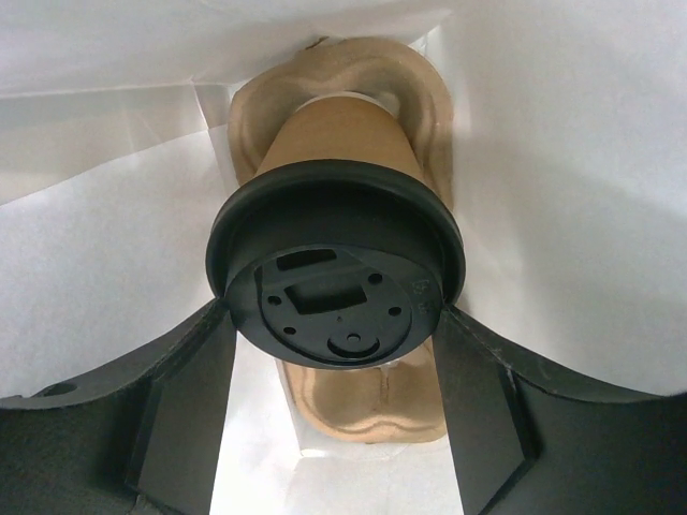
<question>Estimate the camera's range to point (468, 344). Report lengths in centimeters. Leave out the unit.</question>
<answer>11</answer>
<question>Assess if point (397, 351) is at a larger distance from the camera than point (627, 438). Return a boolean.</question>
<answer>true</answer>
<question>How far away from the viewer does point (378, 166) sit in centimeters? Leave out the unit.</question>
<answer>13</answer>
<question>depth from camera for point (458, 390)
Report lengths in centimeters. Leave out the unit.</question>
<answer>12</answer>
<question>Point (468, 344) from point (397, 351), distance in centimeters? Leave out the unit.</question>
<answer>4</answer>
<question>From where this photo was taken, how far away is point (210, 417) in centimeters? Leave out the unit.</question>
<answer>12</answer>
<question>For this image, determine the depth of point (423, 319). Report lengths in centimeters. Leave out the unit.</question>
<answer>14</answer>
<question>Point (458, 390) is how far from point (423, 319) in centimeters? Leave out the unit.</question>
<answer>3</answer>
